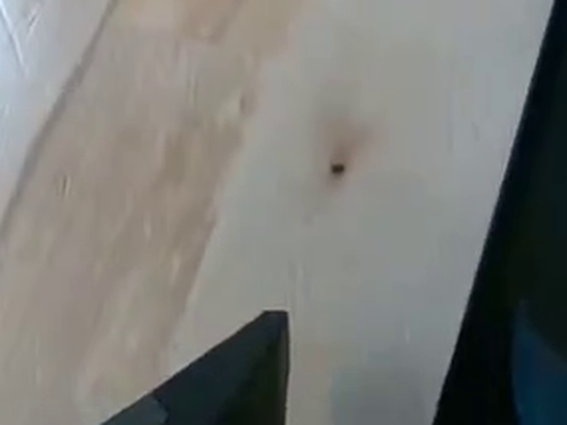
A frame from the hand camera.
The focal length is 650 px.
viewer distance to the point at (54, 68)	6.0 inches
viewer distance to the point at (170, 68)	5.7 inches
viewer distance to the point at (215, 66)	5.6 inches
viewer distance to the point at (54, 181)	5.7 inches
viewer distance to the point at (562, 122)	4.6 inches
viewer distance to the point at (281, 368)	3.7 inches
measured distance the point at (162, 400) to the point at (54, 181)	3.3 inches
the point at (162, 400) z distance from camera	2.9 inches
